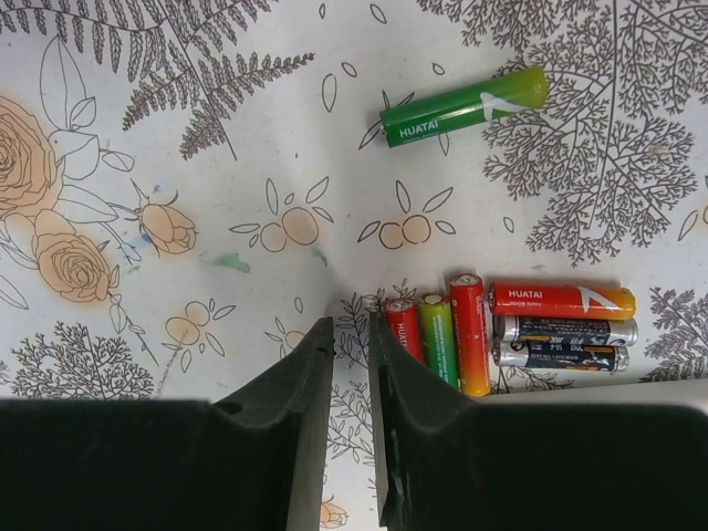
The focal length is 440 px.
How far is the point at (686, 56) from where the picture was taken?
around 113 millimeters

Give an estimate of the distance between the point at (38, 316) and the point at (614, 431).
around 187 millimeters

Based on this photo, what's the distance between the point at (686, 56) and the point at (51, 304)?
around 214 millimeters

